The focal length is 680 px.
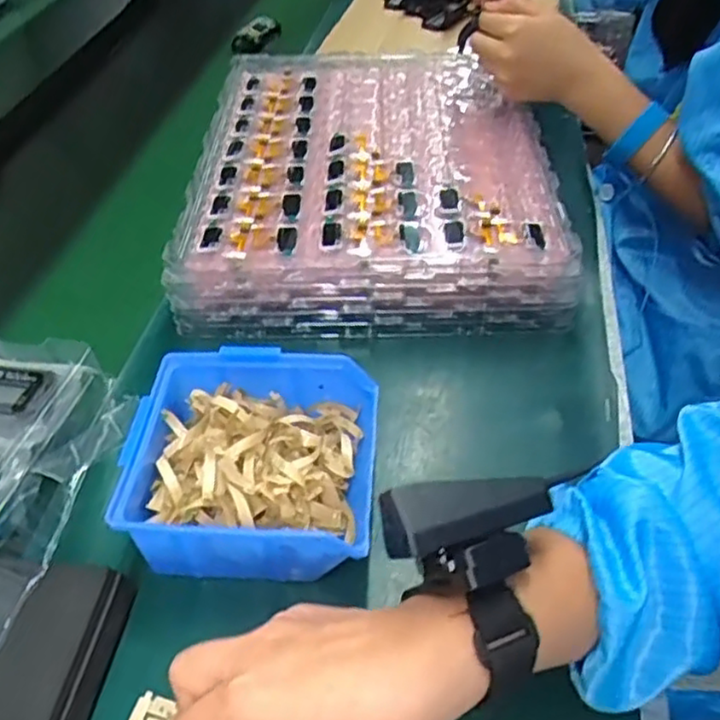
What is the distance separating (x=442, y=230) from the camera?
52.3 centimetres

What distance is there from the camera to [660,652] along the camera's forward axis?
29.8 centimetres

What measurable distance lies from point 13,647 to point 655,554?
304 mm

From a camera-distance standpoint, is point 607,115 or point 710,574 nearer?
point 710,574

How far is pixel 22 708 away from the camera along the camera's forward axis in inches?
12.58

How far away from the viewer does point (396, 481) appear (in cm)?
42.8

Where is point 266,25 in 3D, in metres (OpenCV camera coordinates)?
(-0.129, -0.463, 0.936)

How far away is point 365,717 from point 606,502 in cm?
14.0

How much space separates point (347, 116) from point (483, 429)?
14.27 inches

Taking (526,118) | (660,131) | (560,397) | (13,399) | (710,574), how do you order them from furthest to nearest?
(526,118) → (660,131) → (560,397) → (13,399) → (710,574)

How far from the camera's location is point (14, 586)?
13.60 inches

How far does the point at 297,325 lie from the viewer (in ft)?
1.70

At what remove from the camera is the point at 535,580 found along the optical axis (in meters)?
0.28

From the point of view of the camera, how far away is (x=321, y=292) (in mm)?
495

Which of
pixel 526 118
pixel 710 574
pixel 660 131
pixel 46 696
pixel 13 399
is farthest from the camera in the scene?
pixel 526 118

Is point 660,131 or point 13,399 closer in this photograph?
point 13,399

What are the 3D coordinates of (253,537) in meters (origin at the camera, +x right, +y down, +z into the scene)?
(-0.054, 0.090, 0.341)

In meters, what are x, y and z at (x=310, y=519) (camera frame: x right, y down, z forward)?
(-0.027, 0.088, 0.371)

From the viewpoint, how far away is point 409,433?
1.488ft

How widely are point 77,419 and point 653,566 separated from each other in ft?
1.18

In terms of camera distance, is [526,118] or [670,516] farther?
[526,118]

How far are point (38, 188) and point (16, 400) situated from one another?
857 millimetres

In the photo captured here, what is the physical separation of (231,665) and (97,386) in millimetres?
249
